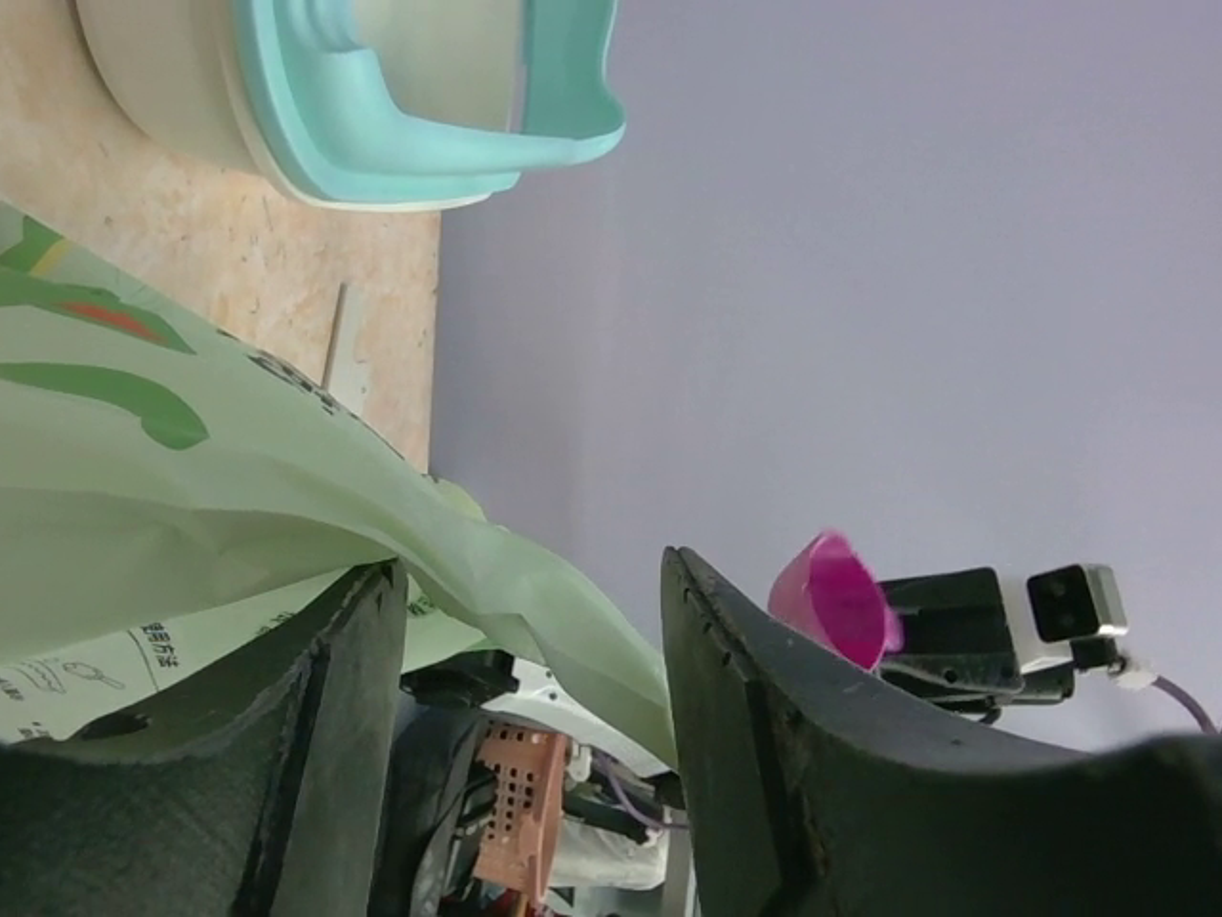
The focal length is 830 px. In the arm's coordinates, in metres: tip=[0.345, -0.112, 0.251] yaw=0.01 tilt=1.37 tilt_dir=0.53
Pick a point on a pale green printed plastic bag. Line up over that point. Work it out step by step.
Pale green printed plastic bag: pixel (27, 472)
Going straight down, the gripper lands at: (289, 537)
Error right in the picture ≈ -0.009 m
Error up in the picture ≈ 0.012 m
Picture right, in the arm's axes = (cos(yaw), sin(yaw)) = (cos(0.01), sin(0.01)) = (1.000, 0.010)
Picture up, in the arm's axes = (-sin(yaw), cos(yaw)) = (-0.010, 1.000)
Move = error right * picture right + error up * picture up = -0.009 * (1.000, 0.010) + 0.012 * (-0.010, 1.000) = (-0.009, 0.012) m
New position = tip + move = (0.345, -0.112) + (-0.009, 0.012) = (0.336, -0.100) m
Length of the move = sqrt((-0.009)^2 + 0.012^2) = 0.015 m
Already lined up (within 0.02 m)? 0.015 < 0.02, so yes
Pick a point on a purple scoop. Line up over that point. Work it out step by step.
Purple scoop: pixel (825, 600)
Going straight down, the gripper lands at: (289, 537)
Error right in the picture ≈ 0.188 m
Error up in the picture ≈ -0.105 m
Picture right, in the arm's axes = (cos(yaw), sin(yaw)) = (cos(0.01), sin(0.01)) = (1.000, 0.010)
Picture up, in the arm's axes = (-sin(yaw), cos(yaw)) = (-0.010, 1.000)
Move = error right * picture right + error up * picture up = 0.188 * (1.000, 0.010) + (-0.105) * (-0.010, 1.000) = (0.189, -0.103) m
New position = tip + move = (0.345, -0.112) + (0.189, -0.103) = (0.534, -0.215) m
Length of the move = sqrt(0.189^2 + (-0.103)^2) = 0.215 m
Already lined up (within 0.02 m)? 0.215 >= 0.02, so no
